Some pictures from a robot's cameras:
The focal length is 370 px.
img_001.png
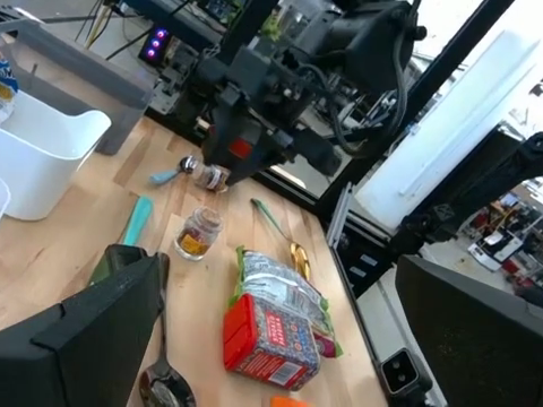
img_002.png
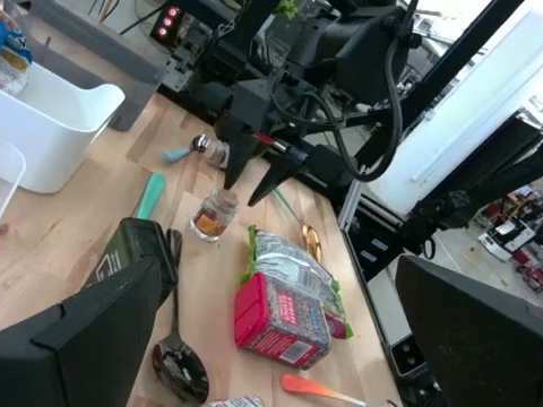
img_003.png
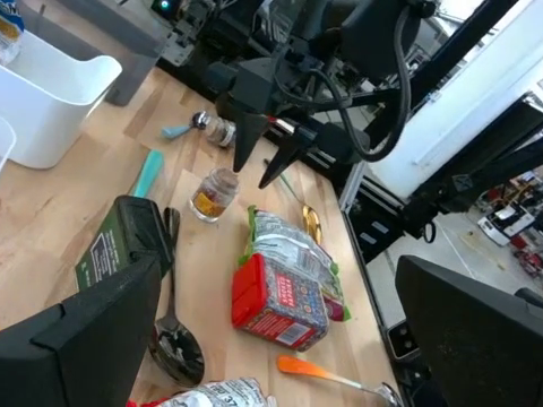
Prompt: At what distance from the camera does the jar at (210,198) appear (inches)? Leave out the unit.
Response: 16.2

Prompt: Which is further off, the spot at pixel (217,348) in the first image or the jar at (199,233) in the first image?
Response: jar at (199,233) in the first image

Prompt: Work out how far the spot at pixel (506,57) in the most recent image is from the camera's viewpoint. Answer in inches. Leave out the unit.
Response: 127.2

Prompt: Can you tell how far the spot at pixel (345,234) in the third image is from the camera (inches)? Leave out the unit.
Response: 26.2

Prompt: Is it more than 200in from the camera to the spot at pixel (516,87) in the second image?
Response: Nope

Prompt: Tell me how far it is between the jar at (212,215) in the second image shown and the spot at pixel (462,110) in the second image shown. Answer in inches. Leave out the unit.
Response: 146.9

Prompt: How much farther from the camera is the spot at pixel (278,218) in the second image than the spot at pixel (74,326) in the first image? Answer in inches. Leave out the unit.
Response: 21.3

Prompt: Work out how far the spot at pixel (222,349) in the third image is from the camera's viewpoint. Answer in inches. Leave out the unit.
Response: 12.2

